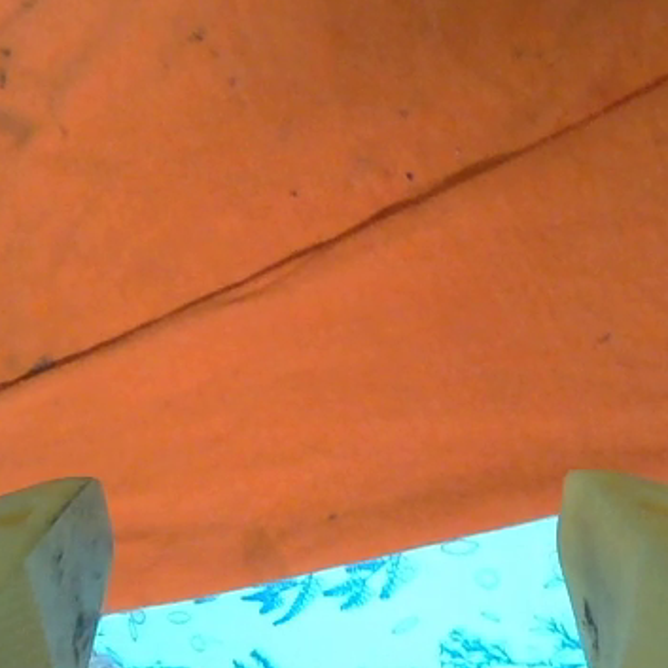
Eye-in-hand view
In the end effector's own frame, reaching the orange cloth located at (419, 142) takes a move of 26 millimeters to the right, 5 millimeters up and 129 millimeters forward.
